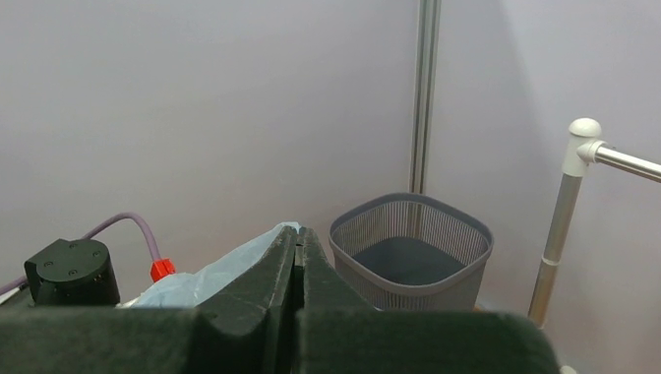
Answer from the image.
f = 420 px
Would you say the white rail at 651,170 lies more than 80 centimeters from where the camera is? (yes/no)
no
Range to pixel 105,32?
61.7 centimeters
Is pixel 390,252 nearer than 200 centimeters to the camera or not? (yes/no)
yes
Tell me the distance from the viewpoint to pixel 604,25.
61.6 centimeters
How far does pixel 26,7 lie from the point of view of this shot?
55.5 centimeters
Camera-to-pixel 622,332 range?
72.4 centimeters
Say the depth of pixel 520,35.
73.0 centimeters
